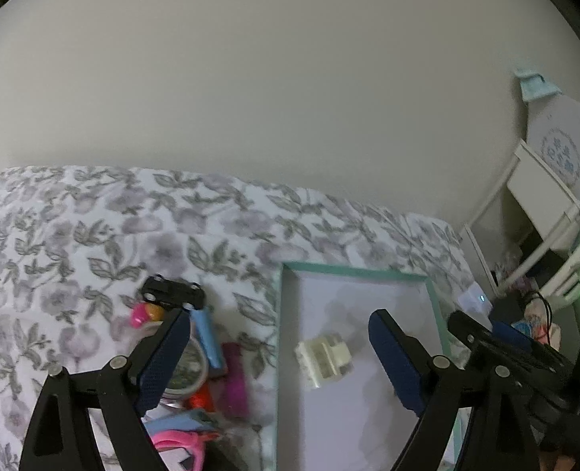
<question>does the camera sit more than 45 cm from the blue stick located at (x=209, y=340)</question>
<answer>No.</answer>
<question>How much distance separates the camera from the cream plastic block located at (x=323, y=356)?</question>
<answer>22.8 cm.</answer>
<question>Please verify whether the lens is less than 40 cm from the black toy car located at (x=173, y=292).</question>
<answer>Yes.</answer>
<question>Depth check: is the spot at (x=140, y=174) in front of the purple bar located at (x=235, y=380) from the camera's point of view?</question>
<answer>No.</answer>
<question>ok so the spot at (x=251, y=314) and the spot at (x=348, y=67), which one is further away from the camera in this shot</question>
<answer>The spot at (x=348, y=67).</answer>
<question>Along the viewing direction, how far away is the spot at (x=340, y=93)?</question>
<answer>34.8 cm.</answer>
